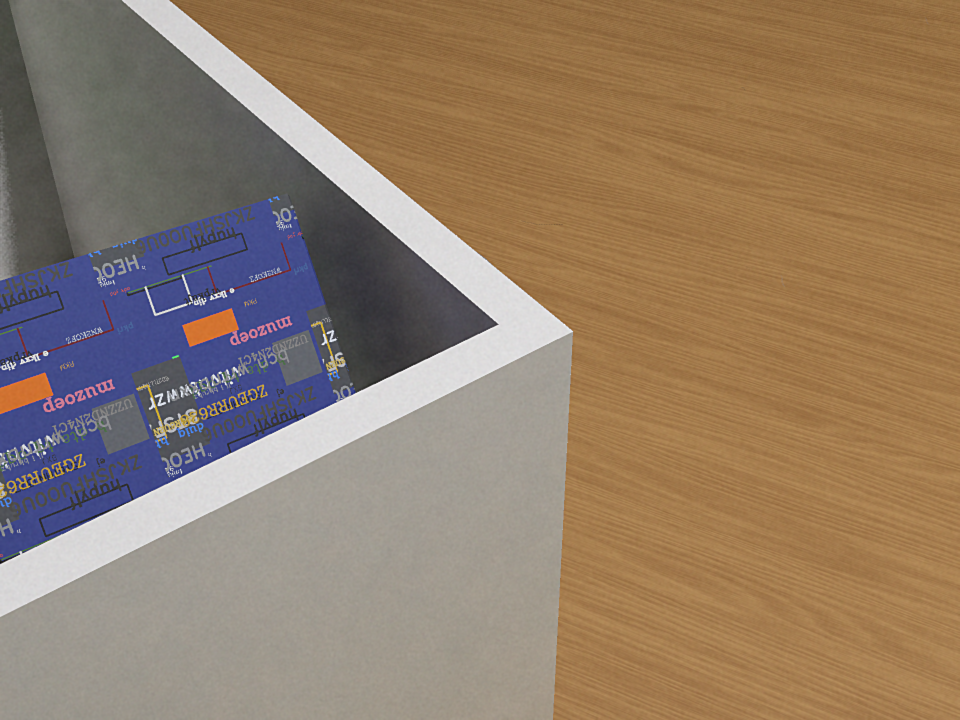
Point (0, 270) appears at a camera distance of 69.3cm.
The photo places point (53, 345) at a depth of 33.9cm.
The camera is separated from point (874, 168) by 80.4cm.
The range from the camera to point (187, 401) is 35.6cm.
The depth at point (250, 99) is 44.1cm.
The distance from the camera to point (60, 705) is 31.1cm.
